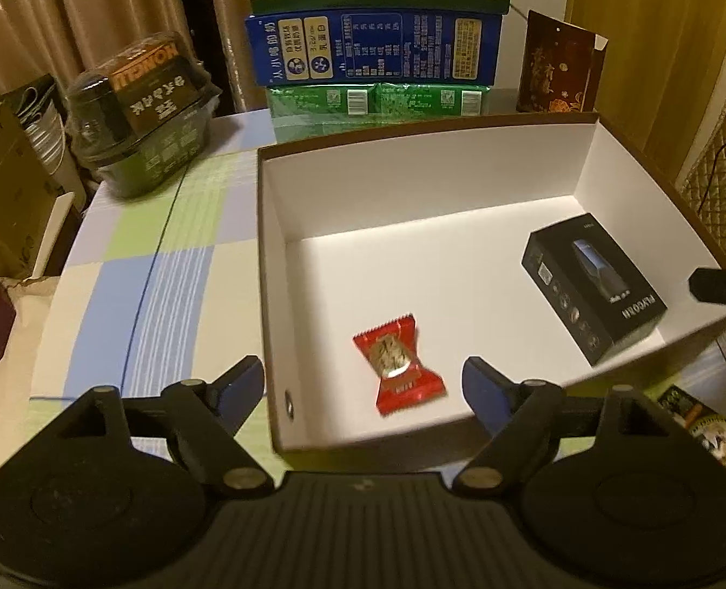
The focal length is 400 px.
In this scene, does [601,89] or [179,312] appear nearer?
[179,312]

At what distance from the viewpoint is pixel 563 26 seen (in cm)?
34.9

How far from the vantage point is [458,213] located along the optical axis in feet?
1.232

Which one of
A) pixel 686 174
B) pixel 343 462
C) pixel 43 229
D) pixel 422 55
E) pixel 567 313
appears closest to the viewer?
pixel 343 462

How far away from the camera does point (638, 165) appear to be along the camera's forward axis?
0.282 m

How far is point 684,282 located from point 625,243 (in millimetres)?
89

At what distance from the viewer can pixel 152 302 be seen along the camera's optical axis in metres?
0.340

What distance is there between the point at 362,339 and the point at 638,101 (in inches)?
27.27

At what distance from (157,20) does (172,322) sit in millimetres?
1110

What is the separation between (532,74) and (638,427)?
49.5cm

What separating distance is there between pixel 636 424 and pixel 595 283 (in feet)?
0.803

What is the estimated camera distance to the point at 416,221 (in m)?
0.372

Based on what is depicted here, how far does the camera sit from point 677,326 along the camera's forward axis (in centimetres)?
26.7

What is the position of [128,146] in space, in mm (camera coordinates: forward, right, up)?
(352, -246, 150)

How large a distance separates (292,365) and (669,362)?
0.253 m

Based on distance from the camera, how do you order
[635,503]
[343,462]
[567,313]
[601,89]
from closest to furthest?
[635,503] → [343,462] → [567,313] → [601,89]

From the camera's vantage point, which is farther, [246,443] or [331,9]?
[331,9]

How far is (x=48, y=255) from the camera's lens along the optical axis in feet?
2.651

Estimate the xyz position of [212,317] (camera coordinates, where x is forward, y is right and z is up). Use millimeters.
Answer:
(330, -128, -21)

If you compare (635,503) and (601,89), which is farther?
(601,89)

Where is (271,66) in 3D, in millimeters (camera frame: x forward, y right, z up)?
(347, -91, 224)

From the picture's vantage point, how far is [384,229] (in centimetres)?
37.0

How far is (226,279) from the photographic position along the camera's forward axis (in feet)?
1.159
